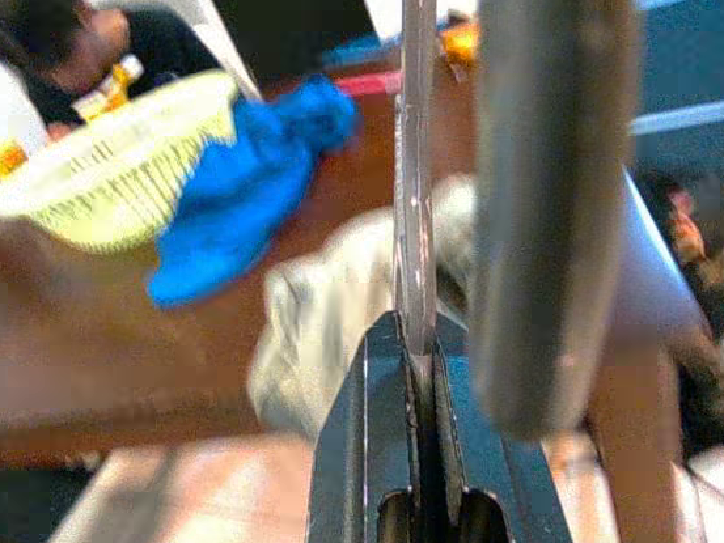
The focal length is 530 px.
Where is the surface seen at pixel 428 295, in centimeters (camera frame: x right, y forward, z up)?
(1.1, 8.9, -0.4)

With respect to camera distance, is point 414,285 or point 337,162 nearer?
point 414,285

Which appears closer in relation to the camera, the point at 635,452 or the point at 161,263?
the point at 635,452

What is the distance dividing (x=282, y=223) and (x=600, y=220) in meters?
0.39

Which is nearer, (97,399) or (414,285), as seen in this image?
(414,285)

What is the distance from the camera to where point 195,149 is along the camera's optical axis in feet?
1.64

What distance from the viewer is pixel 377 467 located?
6.9 cm

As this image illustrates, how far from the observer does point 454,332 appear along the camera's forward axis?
8.8cm

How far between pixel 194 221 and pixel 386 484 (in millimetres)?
411

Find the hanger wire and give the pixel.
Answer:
[414, 144]

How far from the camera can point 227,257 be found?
1.350ft

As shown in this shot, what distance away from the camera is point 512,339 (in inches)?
2.41

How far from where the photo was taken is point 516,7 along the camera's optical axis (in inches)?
2.12

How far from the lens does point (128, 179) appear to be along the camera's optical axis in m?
0.48

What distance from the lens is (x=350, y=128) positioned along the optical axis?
53.4 centimetres

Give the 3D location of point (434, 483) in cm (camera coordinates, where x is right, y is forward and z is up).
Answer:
(1.0, 7.5, -3.0)

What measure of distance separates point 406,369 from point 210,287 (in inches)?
13.26
